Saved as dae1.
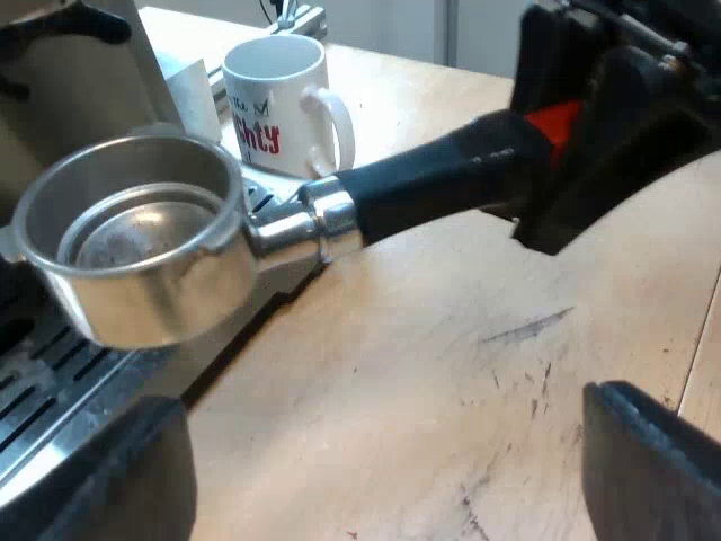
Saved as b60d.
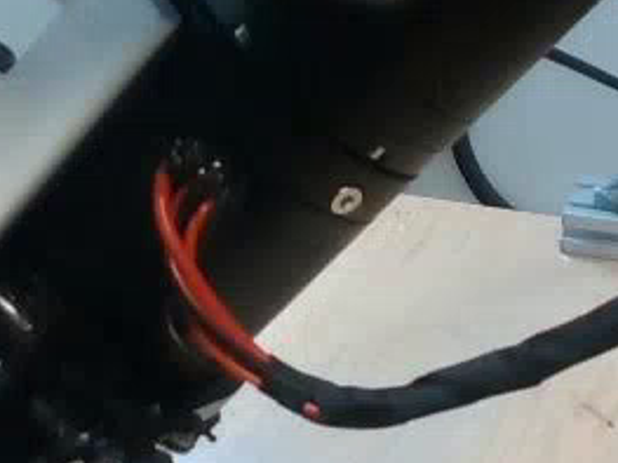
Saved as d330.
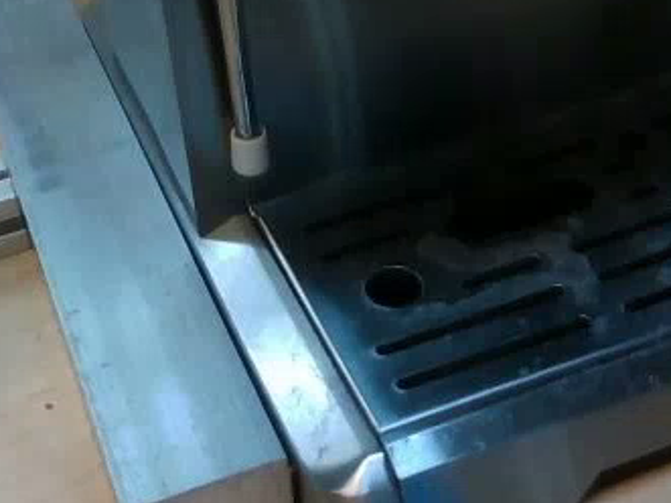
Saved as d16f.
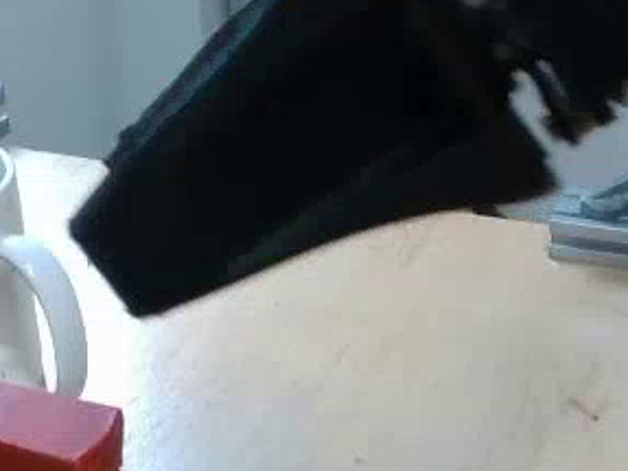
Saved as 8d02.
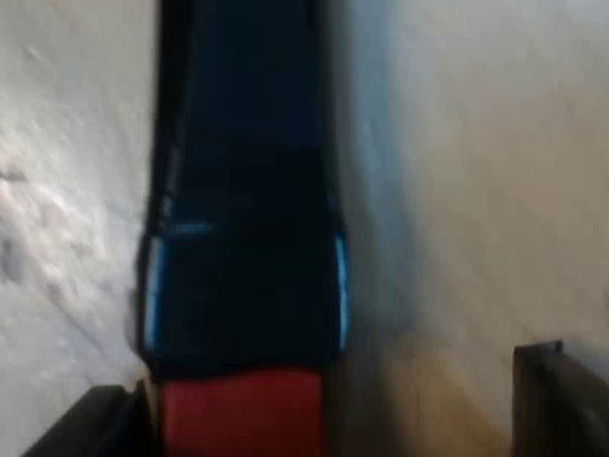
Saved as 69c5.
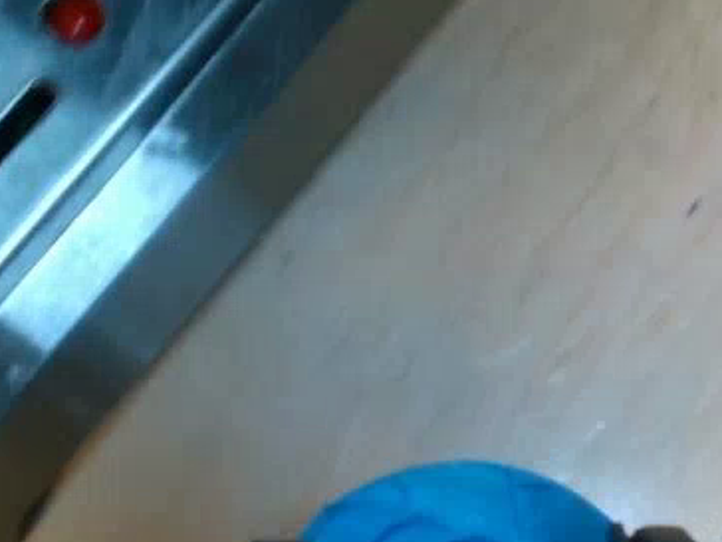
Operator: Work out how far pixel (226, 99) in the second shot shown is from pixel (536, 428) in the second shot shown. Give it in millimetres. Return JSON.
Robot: {"result_mm": 332}
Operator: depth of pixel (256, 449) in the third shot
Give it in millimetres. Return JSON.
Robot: {"result_mm": 367}
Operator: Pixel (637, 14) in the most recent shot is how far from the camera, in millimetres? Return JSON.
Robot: {"result_mm": 273}
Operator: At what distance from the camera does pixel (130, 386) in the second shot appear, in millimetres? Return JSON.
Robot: {"result_mm": 233}
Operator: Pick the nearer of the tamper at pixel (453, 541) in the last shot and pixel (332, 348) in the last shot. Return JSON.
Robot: {"result": "tamper at pixel (453, 541) in the last shot"}
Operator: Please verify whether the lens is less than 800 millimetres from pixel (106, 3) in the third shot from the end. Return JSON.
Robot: {"result": false}
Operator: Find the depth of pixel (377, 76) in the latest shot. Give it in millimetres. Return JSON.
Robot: {"result_mm": 245}
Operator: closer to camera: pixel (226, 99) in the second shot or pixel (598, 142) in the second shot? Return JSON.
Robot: {"result": "pixel (226, 99) in the second shot"}
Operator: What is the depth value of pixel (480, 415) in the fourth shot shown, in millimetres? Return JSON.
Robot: {"result_mm": 524}
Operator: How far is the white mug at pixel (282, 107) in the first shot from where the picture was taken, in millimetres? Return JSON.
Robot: {"result_mm": 516}
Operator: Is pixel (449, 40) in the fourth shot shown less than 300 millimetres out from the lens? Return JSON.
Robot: {"result": true}
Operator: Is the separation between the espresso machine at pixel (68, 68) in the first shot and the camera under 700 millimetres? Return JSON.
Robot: {"result": true}
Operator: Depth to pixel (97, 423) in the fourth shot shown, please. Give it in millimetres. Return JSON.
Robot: {"result_mm": 264}
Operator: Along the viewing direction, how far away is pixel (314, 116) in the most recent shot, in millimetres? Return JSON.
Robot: {"result_mm": 231}
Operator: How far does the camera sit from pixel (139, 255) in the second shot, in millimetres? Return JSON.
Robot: {"result_mm": 223}
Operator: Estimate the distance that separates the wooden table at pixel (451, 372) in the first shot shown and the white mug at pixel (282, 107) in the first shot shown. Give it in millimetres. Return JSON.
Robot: {"result_mm": 242}
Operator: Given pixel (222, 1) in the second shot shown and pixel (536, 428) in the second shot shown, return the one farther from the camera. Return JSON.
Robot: {"result": "pixel (536, 428) in the second shot shown"}
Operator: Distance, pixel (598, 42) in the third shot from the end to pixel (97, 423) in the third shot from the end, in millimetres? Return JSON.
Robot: {"result_mm": 137}
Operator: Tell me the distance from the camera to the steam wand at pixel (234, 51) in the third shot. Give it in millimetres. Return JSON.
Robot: {"result_mm": 387}
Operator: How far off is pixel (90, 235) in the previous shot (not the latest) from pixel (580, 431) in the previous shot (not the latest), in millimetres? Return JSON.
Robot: {"result_mm": 75}
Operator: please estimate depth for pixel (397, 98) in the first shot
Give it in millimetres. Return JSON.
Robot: {"result_mm": 665}
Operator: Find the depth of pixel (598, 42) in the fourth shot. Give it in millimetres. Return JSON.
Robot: {"result_mm": 171}
